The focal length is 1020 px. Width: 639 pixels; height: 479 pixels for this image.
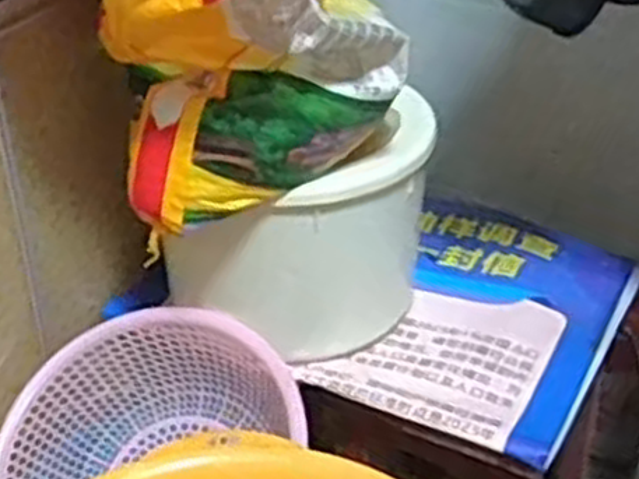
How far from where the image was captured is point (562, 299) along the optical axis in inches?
45.34

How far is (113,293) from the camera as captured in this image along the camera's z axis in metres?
1.142

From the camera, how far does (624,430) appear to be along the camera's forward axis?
4.544 ft

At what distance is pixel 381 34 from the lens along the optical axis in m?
0.848

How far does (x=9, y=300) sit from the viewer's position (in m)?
1.009

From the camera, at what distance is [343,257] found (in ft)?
3.726

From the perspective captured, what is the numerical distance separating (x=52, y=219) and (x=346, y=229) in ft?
1.125

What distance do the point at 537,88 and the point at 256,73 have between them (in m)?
0.704

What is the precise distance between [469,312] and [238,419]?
0.898 ft

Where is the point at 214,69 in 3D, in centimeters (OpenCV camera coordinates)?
(-9.3, -14.8, 87.4)

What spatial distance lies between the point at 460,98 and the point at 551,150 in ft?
0.493

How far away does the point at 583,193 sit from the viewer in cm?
153.6

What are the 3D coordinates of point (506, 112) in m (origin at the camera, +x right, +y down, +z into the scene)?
(0.263, -0.184, 1.508)

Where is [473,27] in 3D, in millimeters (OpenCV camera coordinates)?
(209, -297, 1453)

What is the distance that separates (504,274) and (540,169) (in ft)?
1.303

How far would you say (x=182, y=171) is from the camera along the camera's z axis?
88.7cm

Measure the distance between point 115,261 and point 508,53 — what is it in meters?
0.648

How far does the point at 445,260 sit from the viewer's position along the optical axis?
122.0 cm
